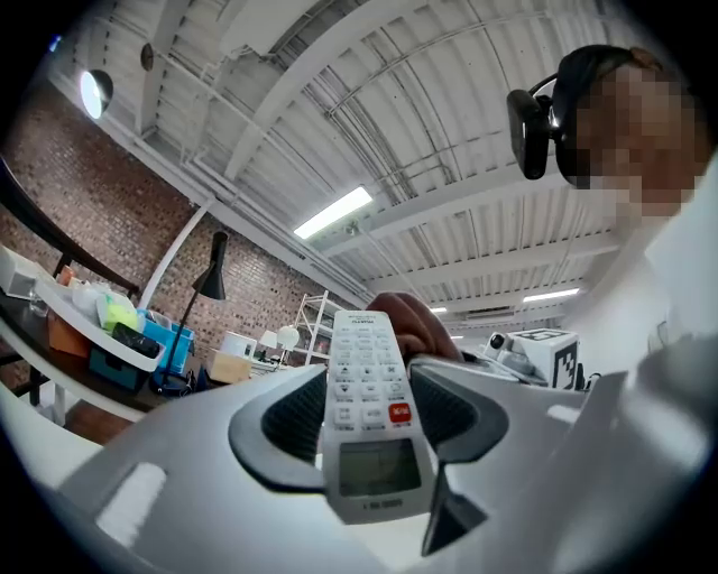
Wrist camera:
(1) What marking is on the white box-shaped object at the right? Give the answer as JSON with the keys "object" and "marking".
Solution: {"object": "white box-shaped object", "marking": "black and white square-patterned marker"}
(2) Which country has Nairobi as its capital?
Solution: Nairobi is the capital of Kenya.
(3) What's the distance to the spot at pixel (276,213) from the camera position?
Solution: 2.60 meters.
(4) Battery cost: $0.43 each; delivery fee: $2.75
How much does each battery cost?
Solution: $0.43 each
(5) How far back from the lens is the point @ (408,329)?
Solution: 0.13 meters.
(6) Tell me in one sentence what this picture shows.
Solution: A gripper holds an object with buttons and a small screen in a room with a white beamed ceiling, a brick wall, and a person wearing a headset at the upper right.
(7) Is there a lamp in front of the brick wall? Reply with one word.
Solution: Yes
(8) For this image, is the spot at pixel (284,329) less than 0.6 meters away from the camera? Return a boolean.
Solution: False
